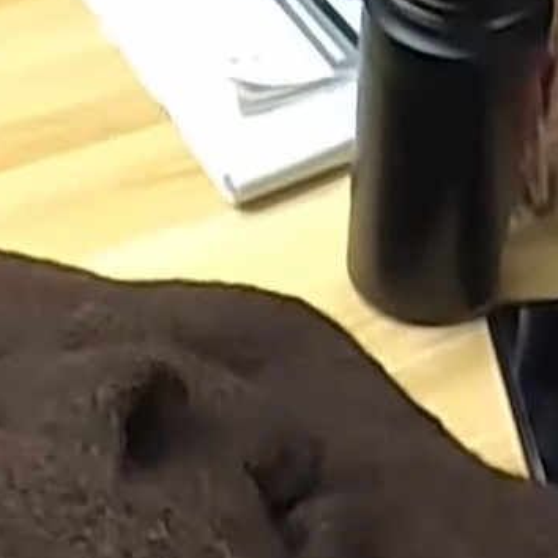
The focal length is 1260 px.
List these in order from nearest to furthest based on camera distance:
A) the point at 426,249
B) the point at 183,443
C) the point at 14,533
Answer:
the point at 14,533 → the point at 183,443 → the point at 426,249

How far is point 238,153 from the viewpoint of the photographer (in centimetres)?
73.7

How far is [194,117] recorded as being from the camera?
75.6 centimetres

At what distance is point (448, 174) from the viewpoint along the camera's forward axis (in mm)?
603

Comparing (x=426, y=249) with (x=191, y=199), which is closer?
(x=426, y=249)

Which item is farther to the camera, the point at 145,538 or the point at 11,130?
the point at 11,130

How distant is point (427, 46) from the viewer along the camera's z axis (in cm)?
54.8

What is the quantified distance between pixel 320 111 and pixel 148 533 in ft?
1.283

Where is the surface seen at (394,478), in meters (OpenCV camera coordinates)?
(0.053, 0.092, 0.576)

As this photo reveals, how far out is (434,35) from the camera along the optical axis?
0.544 meters

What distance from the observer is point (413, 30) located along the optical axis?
0.545 metres

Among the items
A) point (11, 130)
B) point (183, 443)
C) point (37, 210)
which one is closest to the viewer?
point (183, 443)

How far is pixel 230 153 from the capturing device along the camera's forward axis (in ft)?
2.419

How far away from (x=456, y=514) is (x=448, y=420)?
7.0 centimetres

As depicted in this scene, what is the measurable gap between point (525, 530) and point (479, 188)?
0.166m

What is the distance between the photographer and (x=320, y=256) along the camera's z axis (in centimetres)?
69.5

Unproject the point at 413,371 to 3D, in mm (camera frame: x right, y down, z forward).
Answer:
(69, 47, 643)

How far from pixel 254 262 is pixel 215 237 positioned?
0.029 meters

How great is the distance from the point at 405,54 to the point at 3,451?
10.07 inches

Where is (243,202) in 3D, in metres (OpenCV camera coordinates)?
(-0.019, -0.042, 0.716)

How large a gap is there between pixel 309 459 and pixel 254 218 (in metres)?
0.191

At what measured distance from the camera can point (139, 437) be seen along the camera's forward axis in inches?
19.70

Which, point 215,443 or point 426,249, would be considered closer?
point 215,443
